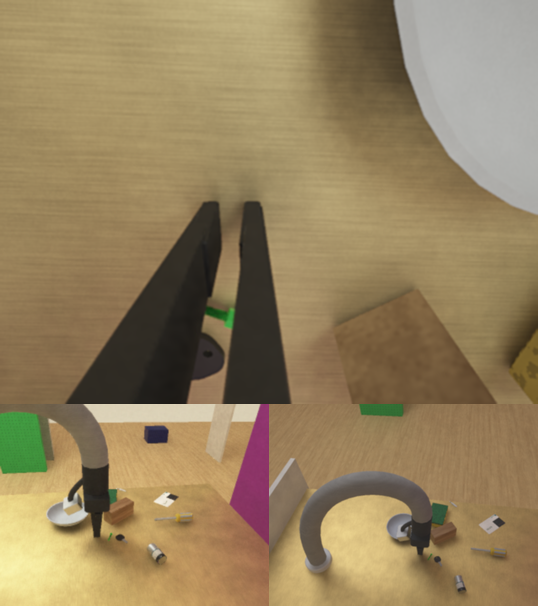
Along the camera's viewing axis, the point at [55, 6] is 3.0 inches out.
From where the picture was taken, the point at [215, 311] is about 4.4 inches away.
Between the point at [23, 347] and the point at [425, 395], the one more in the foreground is the point at [425, 395].
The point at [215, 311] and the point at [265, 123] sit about 2.8 inches from each other.
